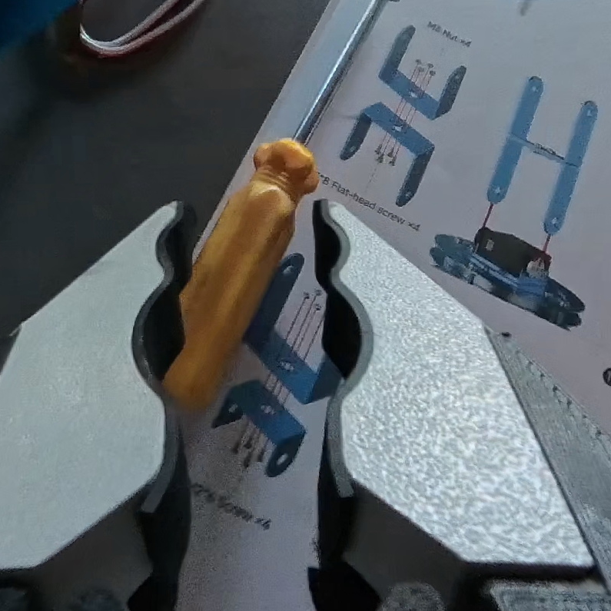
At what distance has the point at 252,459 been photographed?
0.14m

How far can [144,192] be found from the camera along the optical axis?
15.1cm

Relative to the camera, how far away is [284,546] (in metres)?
0.14

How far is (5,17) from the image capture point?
9.6 cm

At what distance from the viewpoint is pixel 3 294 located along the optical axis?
0.445ft

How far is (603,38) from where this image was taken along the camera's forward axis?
0.20 metres

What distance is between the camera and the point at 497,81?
19.1 cm
